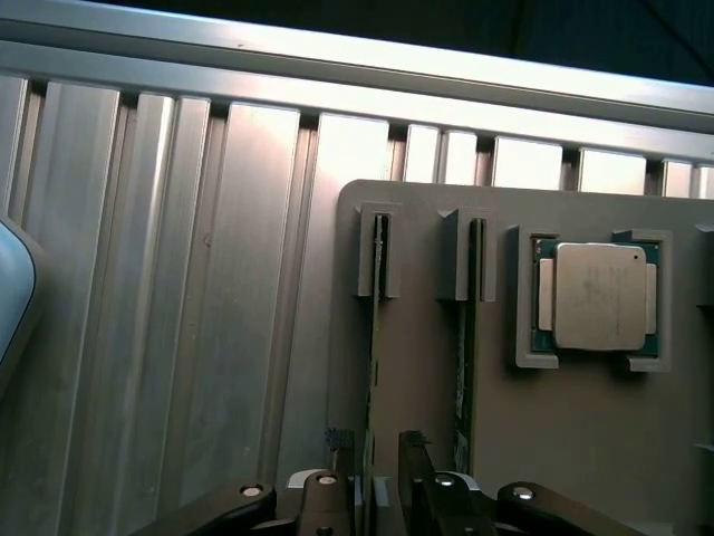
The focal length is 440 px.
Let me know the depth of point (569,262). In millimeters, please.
174 millimeters
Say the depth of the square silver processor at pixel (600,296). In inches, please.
6.8 inches
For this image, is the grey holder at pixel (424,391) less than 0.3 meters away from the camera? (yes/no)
yes
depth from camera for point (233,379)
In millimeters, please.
188 millimeters
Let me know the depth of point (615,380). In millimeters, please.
187 millimeters
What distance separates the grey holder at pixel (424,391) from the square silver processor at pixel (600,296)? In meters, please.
0.080 meters
